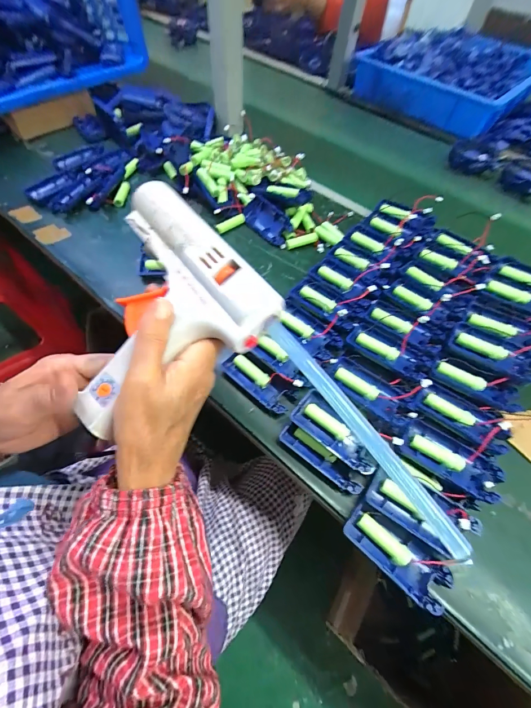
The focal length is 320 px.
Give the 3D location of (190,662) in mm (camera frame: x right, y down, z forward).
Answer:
(-53, 218, 223)

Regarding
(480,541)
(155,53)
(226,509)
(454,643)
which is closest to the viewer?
(480,541)

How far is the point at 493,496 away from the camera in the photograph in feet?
0.95

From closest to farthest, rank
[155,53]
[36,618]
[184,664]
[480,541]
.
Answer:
[36,618]
[184,664]
[480,541]
[155,53]

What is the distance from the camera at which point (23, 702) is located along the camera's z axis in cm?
15.8

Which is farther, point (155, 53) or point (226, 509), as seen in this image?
point (155, 53)

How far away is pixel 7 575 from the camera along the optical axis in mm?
203

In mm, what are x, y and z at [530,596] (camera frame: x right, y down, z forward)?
(235, 214, 280)

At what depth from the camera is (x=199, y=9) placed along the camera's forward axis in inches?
41.79

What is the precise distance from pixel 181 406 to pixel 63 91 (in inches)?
29.40

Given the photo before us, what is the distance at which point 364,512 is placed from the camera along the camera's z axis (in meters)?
0.30

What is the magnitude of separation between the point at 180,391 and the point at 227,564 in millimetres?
324

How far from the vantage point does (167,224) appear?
0.818 feet

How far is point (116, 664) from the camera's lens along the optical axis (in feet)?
0.64

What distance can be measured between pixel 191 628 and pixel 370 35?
52.09 inches

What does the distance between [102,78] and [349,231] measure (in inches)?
23.09

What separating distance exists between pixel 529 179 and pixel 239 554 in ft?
2.68

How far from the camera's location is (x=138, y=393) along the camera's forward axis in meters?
0.20

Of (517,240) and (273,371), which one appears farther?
(517,240)

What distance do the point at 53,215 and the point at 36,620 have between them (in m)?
0.55

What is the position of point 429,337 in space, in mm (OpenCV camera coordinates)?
(202, -20, 390)

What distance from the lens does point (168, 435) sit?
0.21 m

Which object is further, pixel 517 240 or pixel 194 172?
pixel 517 240
